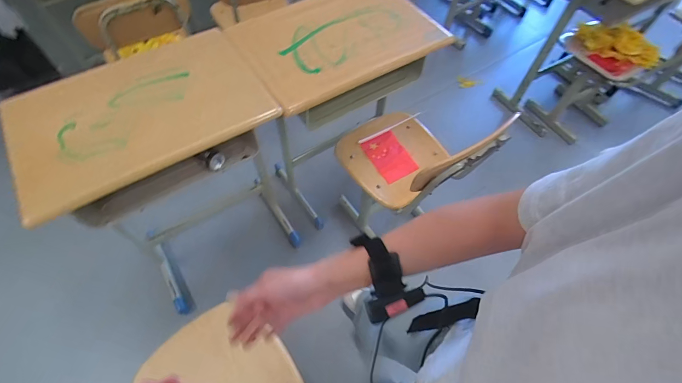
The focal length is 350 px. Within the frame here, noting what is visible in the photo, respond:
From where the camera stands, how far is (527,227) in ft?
1.038

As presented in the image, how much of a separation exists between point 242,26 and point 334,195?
0.777 meters

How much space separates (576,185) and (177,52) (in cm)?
102.4

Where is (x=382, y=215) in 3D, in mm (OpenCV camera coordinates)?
(184, 107, 1519)

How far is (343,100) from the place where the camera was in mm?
1056

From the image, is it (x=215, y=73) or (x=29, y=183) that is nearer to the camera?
(x=29, y=183)

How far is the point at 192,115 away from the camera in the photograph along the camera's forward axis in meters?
0.904

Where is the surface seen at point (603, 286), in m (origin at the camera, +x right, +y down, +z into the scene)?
(0.158, 0.057, 0.208)

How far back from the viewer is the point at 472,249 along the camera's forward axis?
0.387 meters

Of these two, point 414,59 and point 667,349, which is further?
point 414,59

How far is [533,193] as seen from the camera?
32.0cm

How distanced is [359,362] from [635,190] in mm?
1303

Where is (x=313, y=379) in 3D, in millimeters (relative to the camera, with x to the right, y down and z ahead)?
(-101, 705, 1294)

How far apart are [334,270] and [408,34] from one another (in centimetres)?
97.3

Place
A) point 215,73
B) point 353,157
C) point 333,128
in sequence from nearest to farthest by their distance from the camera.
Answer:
point 215,73, point 353,157, point 333,128

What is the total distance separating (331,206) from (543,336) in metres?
1.361

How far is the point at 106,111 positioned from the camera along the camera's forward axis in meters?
0.844

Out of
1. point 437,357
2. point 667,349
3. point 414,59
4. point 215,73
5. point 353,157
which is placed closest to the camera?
point 667,349

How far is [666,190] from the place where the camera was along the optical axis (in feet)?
0.696

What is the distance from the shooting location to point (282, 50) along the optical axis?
39.61 inches

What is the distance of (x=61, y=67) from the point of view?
1.865 meters

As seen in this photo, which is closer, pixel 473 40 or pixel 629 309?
pixel 629 309
